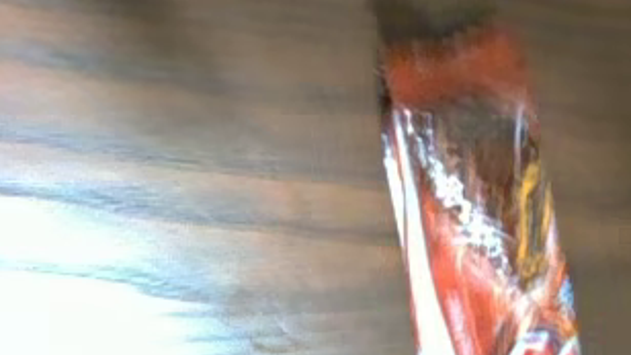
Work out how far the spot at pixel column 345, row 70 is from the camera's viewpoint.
166 millimetres
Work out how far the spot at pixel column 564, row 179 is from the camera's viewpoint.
190 millimetres
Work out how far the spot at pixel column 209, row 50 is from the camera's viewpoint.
157 millimetres
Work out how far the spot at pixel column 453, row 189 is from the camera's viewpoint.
146 millimetres
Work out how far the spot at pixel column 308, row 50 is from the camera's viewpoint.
163 millimetres
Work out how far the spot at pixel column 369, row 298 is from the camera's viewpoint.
183 millimetres
